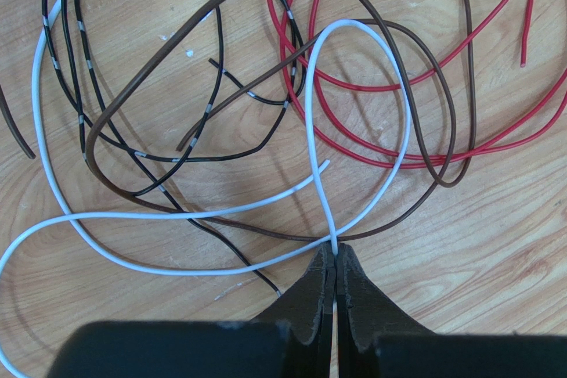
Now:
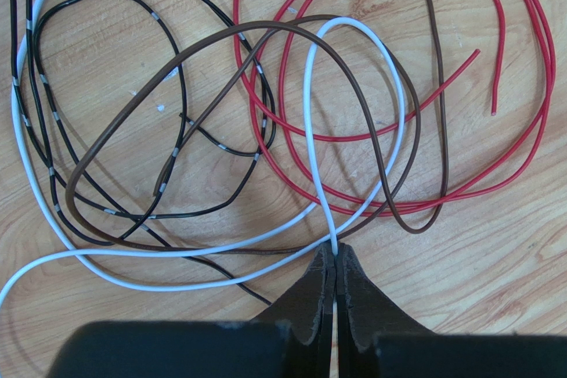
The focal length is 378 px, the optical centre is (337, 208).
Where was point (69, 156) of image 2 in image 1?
[96, 102]
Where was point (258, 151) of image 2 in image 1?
[287, 99]
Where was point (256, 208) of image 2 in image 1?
[283, 158]
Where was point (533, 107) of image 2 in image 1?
[562, 60]
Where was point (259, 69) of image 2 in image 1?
[290, 14]
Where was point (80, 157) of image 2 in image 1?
[107, 104]
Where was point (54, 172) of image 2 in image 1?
[83, 117]
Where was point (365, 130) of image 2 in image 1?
[394, 81]
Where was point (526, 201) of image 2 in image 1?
[553, 157]
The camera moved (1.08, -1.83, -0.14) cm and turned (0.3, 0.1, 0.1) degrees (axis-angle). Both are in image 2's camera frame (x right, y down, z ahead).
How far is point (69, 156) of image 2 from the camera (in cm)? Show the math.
Match in image 1: (96, 102)
Lens distortion: small
Without the rotation = (96, 102) rotated by (-0.3, -0.1, -0.1) degrees = (95, 104)
Parallax in y = 104 - 156 = -52 px
Pixels from centre = 104 - 208 = -104 px
Depth = (focal length · move down - pixels from centre · move ahead) / parallax = (378 · (-1.83) - (-104) · (-0.14)) / (-52) = (-691.74 - 14.56) / (-52) = -706.3 / (-52) = 13.6 cm
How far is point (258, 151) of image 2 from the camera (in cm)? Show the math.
Match in image 1: (287, 99)
Lens distortion: small
Without the rotation = (287, 99) rotated by (-0.3, -0.1, -0.1) degrees = (286, 101)
Parallax in y = 101 - 151 = -50 px
Pixels from centre = 101 - 208 = -107 px
Depth = (focal length · move down - pixels from centre · move ahead) / parallax = (378 · (-1.83) - (-107) · (-0.14)) / (-50) = (-691.74 - 14.98) / (-50) = -706.72 / (-50) = 14.1 cm
